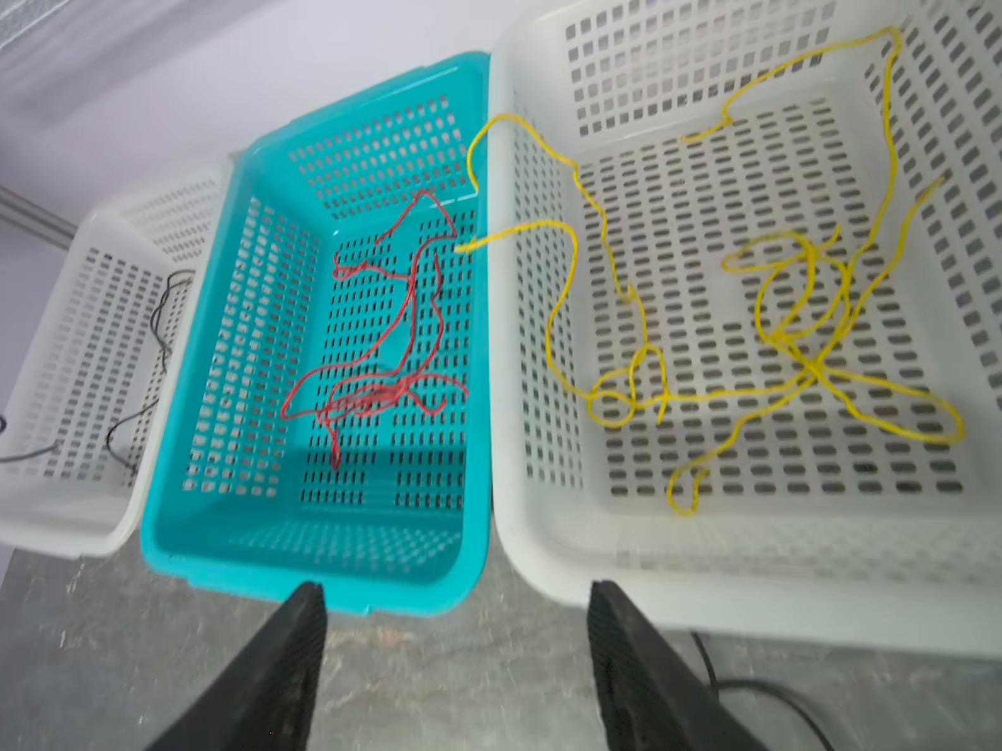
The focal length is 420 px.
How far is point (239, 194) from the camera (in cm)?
39.0
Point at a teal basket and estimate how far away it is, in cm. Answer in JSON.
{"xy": [257, 520], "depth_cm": 34.5}
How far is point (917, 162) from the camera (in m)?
0.24
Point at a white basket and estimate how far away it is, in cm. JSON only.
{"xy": [98, 381], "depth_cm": 49.6}
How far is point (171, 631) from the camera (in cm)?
40.0
